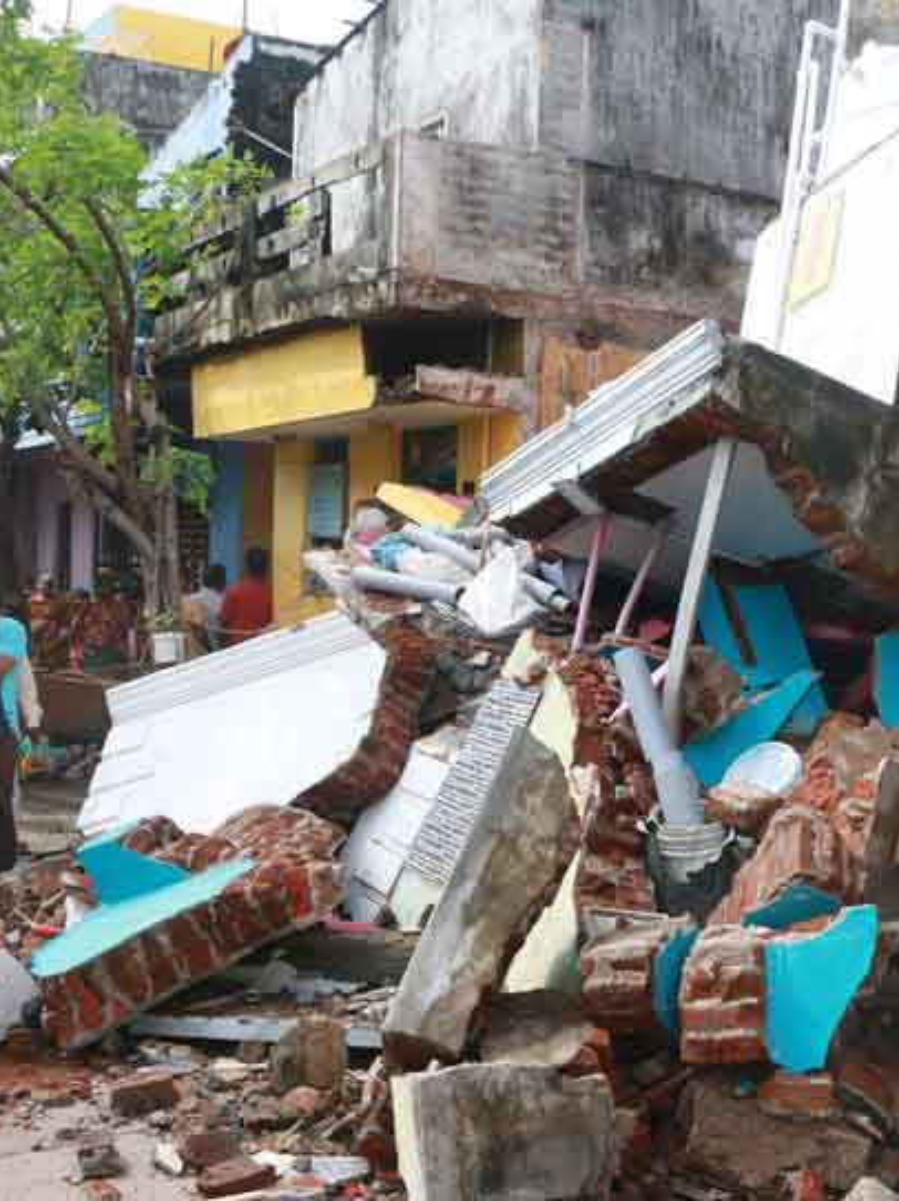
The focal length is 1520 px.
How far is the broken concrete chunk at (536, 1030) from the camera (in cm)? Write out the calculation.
Edge pixels: (482, 1023), (596, 1033)
Real size ≈ 34.9 cm
Size in the image = √((596 - 482)² + (1033 - 1023)²) = 114 px
Distance from the camera = focal length × real size / size in the image = 1520 × 34.9 / 114 = 465.3 cm
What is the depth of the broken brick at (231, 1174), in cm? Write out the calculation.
Edge pixels: (196, 1186), (274, 1169)
Real size ≈ 23.6 cm
Size in the image = √((274 - 196)² + (1186 - 1169)²) = 80 px
Distance from the camera = focal length × real size / size in the image = 1520 × 23.6 / 80 = 448.4 cm
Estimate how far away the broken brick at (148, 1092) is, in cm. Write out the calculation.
Edge pixels: (108, 1103), (176, 1085)
Real size ≈ 23.6 cm
Size in the image = √((176 - 108)² + (1103 - 1085)²) = 70 px
Distance from the camera = focal length × real size / size in the image = 1520 × 23.6 / 70 = 512.5 cm
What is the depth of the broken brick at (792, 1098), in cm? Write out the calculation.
Edge pixels: (757, 1094), (835, 1097)
Real size ≈ 23.6 cm
Size in the image = √((835 - 757)² + (1097 - 1094)²) = 78 px
Distance from the camera = focal length × real size / size in the image = 1520 × 23.6 / 78 = 459.9 cm
